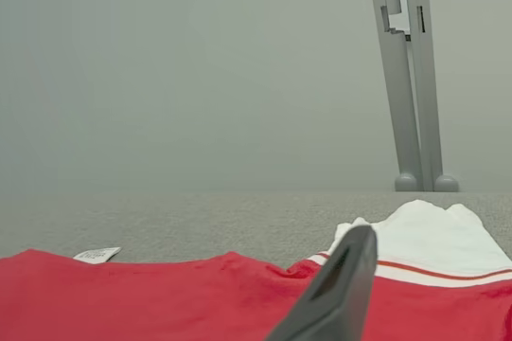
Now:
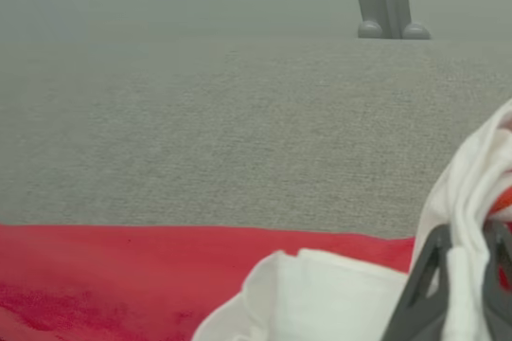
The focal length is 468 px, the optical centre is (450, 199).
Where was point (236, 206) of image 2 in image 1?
hidden
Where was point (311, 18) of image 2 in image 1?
[354, 172]
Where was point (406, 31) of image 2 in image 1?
[438, 181]
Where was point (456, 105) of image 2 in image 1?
out of view
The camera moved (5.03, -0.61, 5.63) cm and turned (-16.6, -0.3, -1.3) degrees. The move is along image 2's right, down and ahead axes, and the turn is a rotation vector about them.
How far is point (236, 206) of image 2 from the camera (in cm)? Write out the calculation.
Match in image 1: hidden, so can't triangulate
Estimated depth ≈ 24.8 cm
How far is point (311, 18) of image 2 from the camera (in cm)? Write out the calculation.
Match in image 1: (354, 172)
Lens distortion: small
Corrected for the turn = (354, 172) rotated by (16.6, 0.3, 1.3) degrees = (353, 27)
Disparity in x = 353 - 311 = 42 px
Pixels from centre = 353 - 450 = -97 px
Depth = (focal length × move right - pixels from centre × move ahead) / disparity = (468 × 5.03 - (-97) × 5.63) / 42 = (2354.04 - (-546.11)) / 42 = 2900.15 / 42 = 69.1 cm
